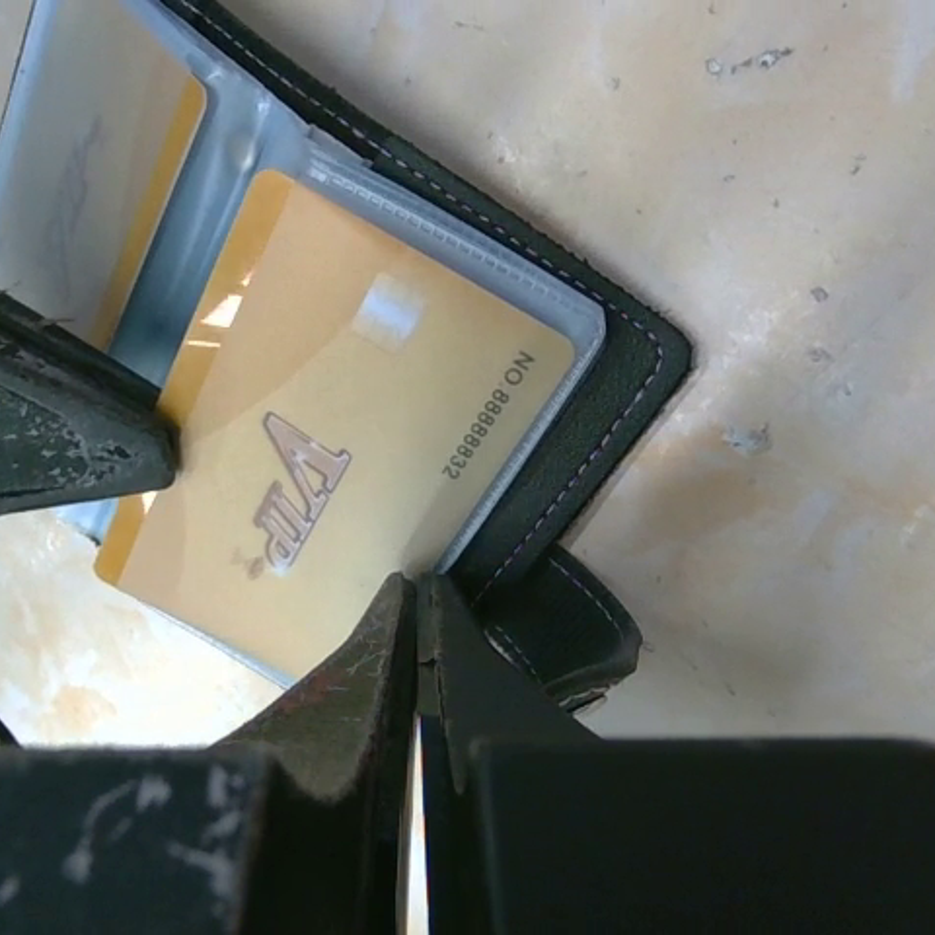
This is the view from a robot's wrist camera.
What gripper opening do I need for the tan credit card at x=363, y=384?
a. 2.8 cm b. 5.6 cm
b.
